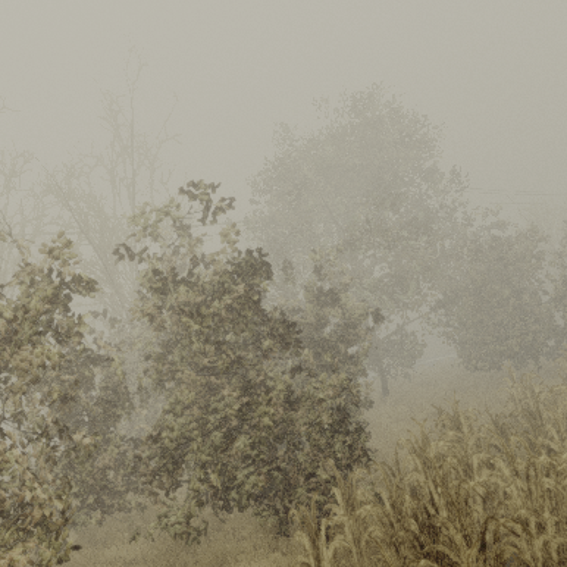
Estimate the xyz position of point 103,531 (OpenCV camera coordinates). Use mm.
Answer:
(-3610, 4791, 9957)

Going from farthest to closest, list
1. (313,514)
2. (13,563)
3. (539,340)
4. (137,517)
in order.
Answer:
(539,340) → (137,517) → (313,514) → (13,563)

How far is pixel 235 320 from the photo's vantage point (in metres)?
7.71

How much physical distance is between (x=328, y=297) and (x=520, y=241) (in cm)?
1317

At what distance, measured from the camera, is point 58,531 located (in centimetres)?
566

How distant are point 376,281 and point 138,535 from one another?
12.7m

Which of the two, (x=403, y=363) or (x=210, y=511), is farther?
(x=403, y=363)

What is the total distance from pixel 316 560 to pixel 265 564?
5.67ft

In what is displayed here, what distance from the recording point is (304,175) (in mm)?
21306

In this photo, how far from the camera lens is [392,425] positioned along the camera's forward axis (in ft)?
56.0

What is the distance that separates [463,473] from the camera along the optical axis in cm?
785

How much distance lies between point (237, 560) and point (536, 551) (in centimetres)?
428

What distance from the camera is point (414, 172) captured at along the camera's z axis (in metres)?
21.9

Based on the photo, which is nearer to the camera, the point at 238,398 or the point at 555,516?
the point at 555,516

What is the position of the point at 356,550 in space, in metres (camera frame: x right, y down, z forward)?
(0.83, 3.11, 6.31)

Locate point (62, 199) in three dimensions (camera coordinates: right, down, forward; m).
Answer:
(-7.58, -2.91, 15.27)

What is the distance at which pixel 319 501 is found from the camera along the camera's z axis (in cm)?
884

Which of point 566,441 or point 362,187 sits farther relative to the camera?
point 362,187

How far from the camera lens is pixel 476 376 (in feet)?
80.6

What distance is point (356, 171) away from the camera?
20.6 metres

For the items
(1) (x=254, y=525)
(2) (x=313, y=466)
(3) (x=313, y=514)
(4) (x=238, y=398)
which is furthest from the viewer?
(1) (x=254, y=525)

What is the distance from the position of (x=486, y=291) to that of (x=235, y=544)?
49.7 feet

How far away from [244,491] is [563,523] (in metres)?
4.65
